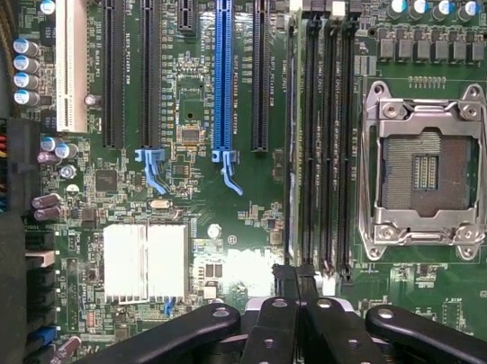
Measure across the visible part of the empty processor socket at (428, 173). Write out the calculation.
Actual span ≈ 8.3 cm
Opposite edges: (428, 100), (428, 244)
Apparent span = 244 - 100 = 144 px
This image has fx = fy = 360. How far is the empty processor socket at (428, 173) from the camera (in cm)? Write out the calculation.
Depth = focal length × actual span / apparent span = 360 × 8.3 / 144 = 20.8 cm
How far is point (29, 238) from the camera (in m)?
0.20
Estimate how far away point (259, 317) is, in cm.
9.8
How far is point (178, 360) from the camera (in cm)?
8.6
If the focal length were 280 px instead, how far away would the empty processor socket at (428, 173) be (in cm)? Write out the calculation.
Depth = focal length × actual span / apparent span = 280 × 8.3 / 144 = 16.1 cm
